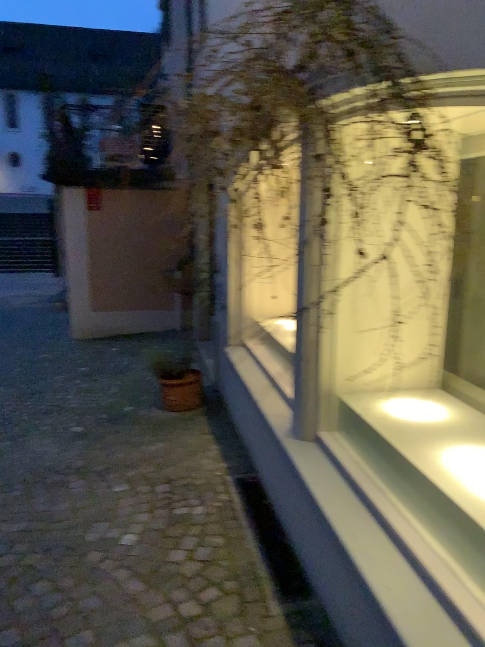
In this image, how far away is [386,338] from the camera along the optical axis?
7.59 ft

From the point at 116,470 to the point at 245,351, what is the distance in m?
1.09

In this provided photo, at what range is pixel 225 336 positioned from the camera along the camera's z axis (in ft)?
13.1

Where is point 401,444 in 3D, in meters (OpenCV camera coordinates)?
(0.53, 0.42, 1.77)

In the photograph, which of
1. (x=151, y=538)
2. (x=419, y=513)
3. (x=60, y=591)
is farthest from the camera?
(x=151, y=538)

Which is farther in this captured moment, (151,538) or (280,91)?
(151,538)

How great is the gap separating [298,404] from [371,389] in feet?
1.07

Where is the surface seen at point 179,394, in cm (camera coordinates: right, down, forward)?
(-50, 62, 428)

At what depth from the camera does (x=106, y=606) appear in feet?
6.65

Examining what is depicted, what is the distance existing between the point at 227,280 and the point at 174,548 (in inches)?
77.1

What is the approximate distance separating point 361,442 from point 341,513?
0.96ft

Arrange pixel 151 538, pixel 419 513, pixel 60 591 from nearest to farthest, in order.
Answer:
pixel 419 513
pixel 60 591
pixel 151 538

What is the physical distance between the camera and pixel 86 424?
4.16 metres

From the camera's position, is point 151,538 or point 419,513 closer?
point 419,513

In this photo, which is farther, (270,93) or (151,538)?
(151,538)

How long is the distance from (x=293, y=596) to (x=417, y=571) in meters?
0.76

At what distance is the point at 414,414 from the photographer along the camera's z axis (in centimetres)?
206

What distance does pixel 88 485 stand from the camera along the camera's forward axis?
10.1 feet

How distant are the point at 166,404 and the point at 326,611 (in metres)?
2.61

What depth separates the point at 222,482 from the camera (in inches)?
118

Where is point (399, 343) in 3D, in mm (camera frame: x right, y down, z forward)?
(687, 119, 2338)

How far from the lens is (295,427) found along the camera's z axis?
234 centimetres

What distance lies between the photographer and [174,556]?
231cm
